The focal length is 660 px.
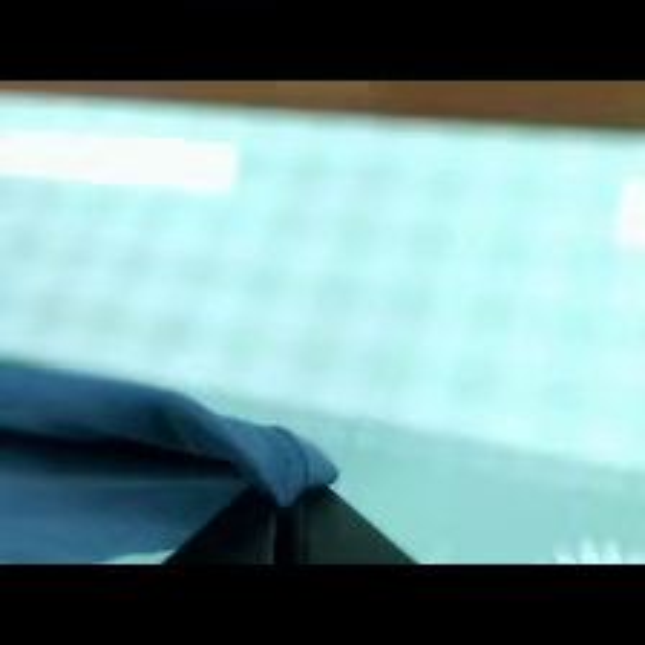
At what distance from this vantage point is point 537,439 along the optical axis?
58.6 centimetres

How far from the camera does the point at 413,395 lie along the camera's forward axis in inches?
24.67

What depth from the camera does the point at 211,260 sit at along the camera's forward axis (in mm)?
738

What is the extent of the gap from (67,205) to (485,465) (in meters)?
0.570

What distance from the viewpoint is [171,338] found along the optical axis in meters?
0.706

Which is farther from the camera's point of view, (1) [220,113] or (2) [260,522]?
(1) [220,113]

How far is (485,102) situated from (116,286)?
463mm

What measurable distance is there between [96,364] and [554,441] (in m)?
0.463

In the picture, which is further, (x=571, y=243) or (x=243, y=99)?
(x=243, y=99)

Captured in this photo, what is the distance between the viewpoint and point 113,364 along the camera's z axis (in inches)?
27.84

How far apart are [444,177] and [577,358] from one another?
0.800 ft

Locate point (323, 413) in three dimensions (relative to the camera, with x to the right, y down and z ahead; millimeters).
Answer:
(42, 51, 638)

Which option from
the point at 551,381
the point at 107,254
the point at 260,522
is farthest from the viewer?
the point at 107,254

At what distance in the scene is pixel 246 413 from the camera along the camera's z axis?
654 millimetres

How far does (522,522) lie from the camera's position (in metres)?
0.560

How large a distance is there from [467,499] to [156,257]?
0.426 m

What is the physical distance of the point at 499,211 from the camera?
688mm

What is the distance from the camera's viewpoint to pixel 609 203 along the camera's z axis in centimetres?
66.6

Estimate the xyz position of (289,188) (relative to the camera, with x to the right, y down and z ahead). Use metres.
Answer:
(0.010, -0.197, 0.755)

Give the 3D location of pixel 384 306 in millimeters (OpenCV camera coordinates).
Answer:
(106, -55, 671)

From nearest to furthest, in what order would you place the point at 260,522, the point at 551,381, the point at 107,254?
the point at 260,522 → the point at 551,381 → the point at 107,254

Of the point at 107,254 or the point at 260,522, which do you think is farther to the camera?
the point at 107,254

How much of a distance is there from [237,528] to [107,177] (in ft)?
2.443
